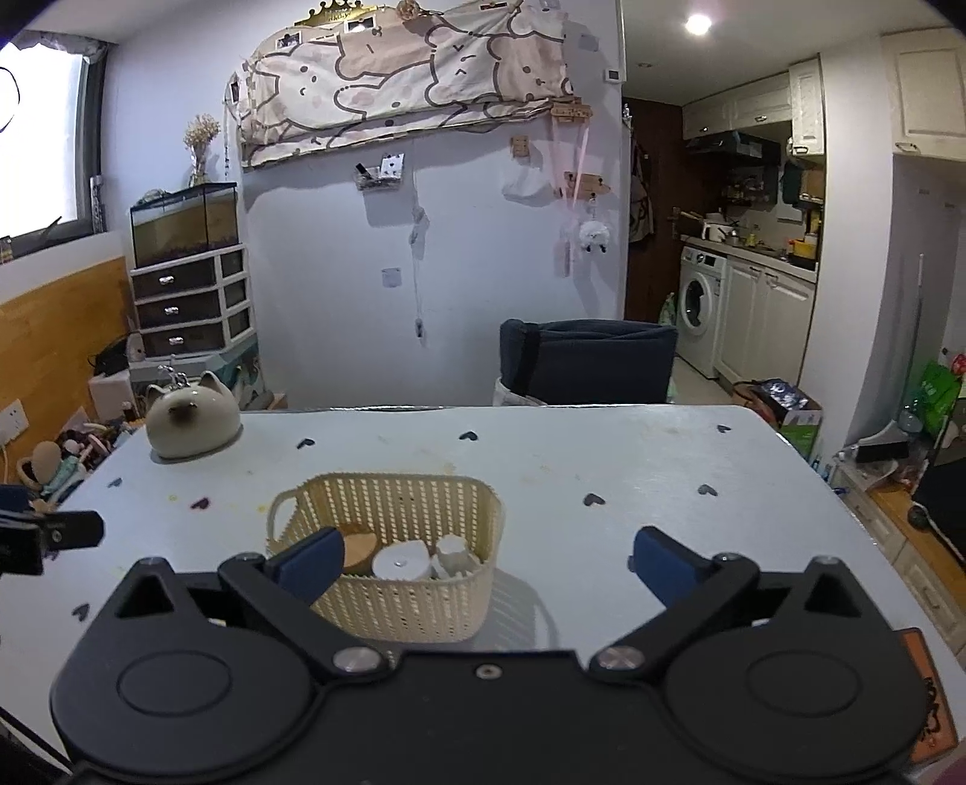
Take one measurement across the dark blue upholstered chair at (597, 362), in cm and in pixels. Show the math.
True span ~ 36.5 cm
Opposite edges: (499, 362), (673, 362)
Span in pixels = 673 - 499 = 174 px
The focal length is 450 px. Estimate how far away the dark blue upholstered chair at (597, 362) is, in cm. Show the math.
Depth = focal length * true span / span in pixels = 450 * 36.5 / 174 = 94.4 cm
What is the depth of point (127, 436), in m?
0.93
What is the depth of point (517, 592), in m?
0.41
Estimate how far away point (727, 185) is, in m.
2.73
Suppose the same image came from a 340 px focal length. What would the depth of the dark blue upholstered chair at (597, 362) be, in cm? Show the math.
Depth = focal length * true span / span in pixels = 340 * 36.5 / 174 = 71.3 cm
